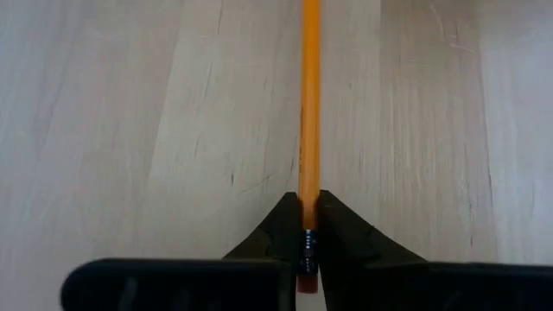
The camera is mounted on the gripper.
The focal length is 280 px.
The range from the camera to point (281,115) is 11.3 centimetres.
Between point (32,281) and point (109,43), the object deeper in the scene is point (109,43).
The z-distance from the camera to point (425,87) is 11.8 centimetres.
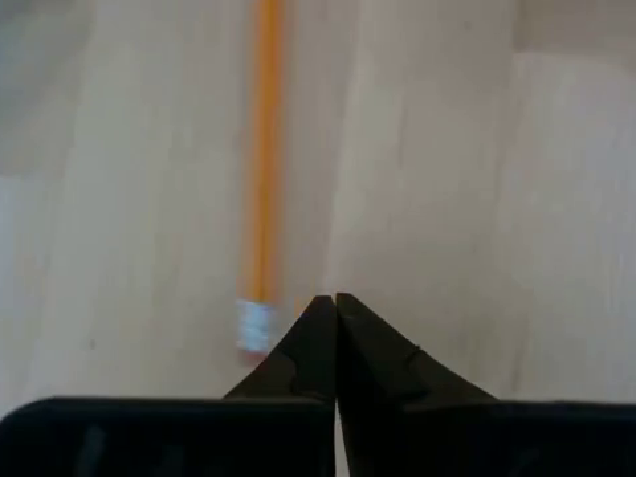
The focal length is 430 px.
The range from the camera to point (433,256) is 12.5 centimetres.
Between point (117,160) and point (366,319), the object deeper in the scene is point (117,160).
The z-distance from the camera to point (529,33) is 12.9 centimetres.
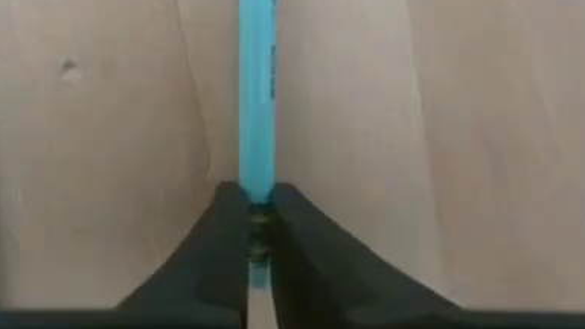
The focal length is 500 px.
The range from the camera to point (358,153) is 9.8 centimetres.
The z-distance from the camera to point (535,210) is 10.8 centimetres.
